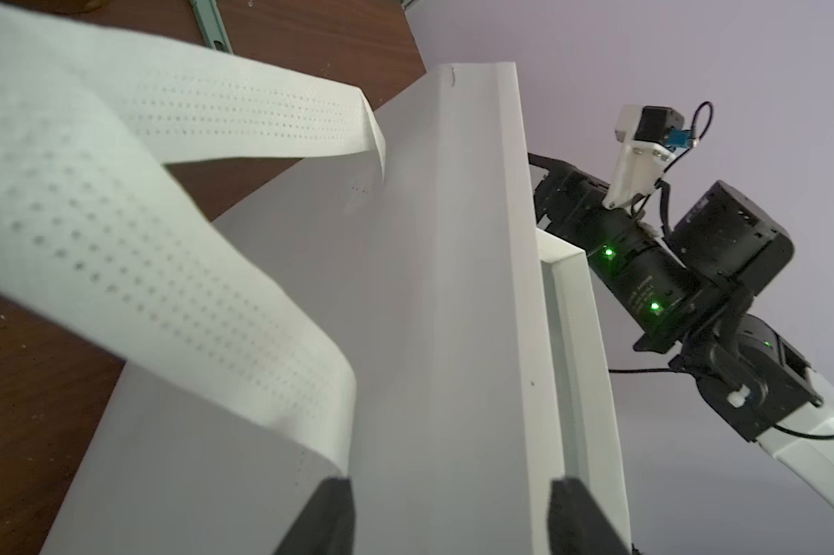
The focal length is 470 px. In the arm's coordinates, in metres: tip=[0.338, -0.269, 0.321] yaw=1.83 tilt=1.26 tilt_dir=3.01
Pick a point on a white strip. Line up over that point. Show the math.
White strip: pixel (47, 200)
Where the gripper would land: (21, 541)
Gap right in the picture ≈ -0.078 m (as if seen from straight overhead; perspective puts the point's pixel right of the landing spot)
Gap up in the picture ≈ 0.021 m
Picture right, in the arm's axes = (cos(yaw), sin(yaw)) = (cos(1.83), sin(1.83)) = (-0.256, 0.967)
Picture up, in the arm's axes = (-sin(yaw), cos(yaw)) = (-0.967, -0.256)
Move = gap right × picture right + gap up × picture up = -0.078 × (-0.256, 0.967) + 0.021 × (-0.967, -0.256) = (0.000, -0.081) m
Goal = tip + move = (0.338, -0.269) + (0.000, -0.081) = (0.338, -0.350) m
Distance to move = √(0.000² + (-0.081)²) = 0.081 m
Lined up before moving (within 0.02 m)? 0.081 ≥ 0.02, so no
